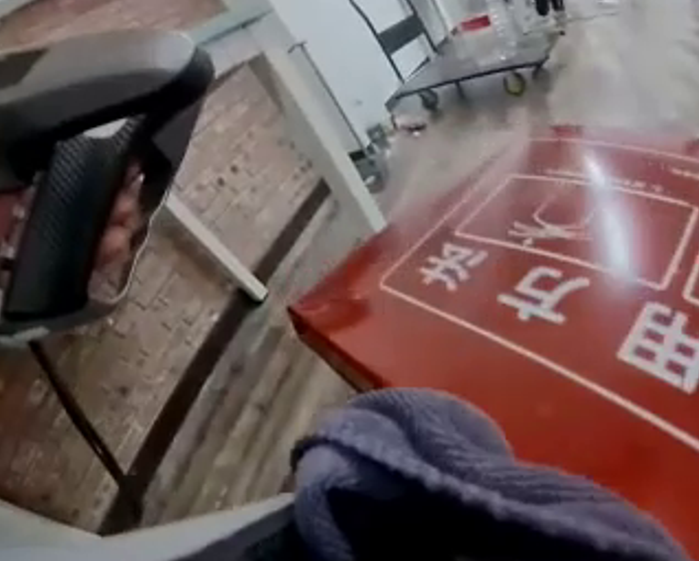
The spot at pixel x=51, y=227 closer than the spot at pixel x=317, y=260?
Yes.
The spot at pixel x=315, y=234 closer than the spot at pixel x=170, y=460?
No.
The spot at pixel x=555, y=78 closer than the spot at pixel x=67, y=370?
No.
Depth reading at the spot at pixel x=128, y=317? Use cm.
99.9 centimeters.
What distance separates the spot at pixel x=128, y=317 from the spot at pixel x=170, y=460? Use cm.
52.3 centimeters.
